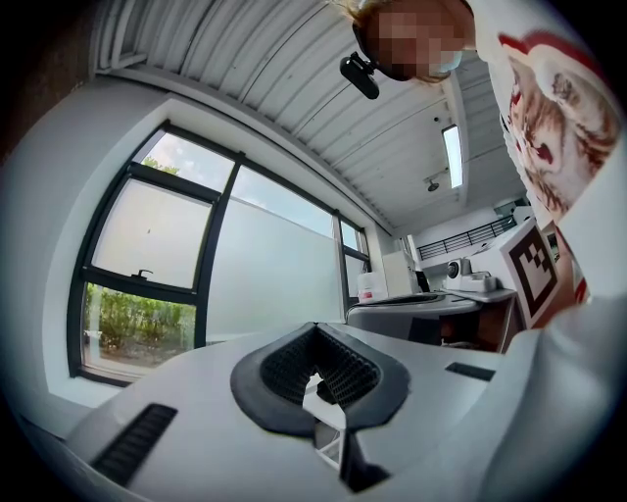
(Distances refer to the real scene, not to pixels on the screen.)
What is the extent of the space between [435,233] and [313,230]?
5589 millimetres

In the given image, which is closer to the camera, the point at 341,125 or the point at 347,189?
the point at 341,125

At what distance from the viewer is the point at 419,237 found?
5365 mm

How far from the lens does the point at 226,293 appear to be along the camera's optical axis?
1049 mm

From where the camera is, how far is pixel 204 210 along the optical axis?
1.065 metres

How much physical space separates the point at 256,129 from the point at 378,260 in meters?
2.876

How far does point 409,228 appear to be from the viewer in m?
3.807

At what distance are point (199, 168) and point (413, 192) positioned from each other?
3.602 metres

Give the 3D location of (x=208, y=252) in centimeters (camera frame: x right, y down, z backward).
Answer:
(-78.7, 2.9, -95.5)

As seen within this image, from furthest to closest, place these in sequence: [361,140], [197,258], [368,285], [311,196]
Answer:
1. [311,196]
2. [361,140]
3. [368,285]
4. [197,258]

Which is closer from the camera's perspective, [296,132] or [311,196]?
[296,132]

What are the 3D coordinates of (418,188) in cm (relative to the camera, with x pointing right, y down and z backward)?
(214.0, -123.6, -256.7)

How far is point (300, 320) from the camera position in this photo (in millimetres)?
1469

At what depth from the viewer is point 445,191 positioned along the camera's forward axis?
2.584 meters

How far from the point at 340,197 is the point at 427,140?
165.8cm

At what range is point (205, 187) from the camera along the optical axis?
1063 mm

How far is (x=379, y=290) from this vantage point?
1466 mm
